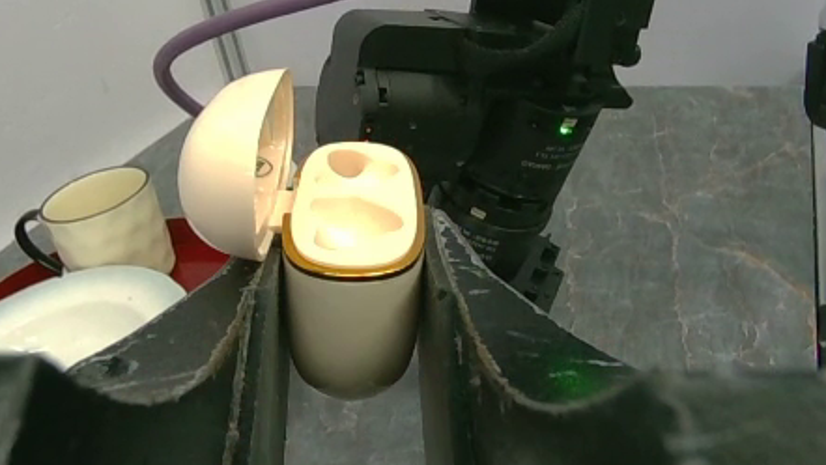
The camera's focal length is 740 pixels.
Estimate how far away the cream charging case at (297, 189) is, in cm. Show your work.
Physical span ≈ 5.1 cm
Endpoints: (224, 90), (413, 346)
Span in pixels = √((413 - 224)² + (346 - 90)²) = 318 px
Distance = focal length × physical span / span in pixels = 740 × 5.1 / 318 = 11.9 cm
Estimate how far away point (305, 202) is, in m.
0.120
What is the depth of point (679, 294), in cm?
47.9
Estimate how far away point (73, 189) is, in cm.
61.1
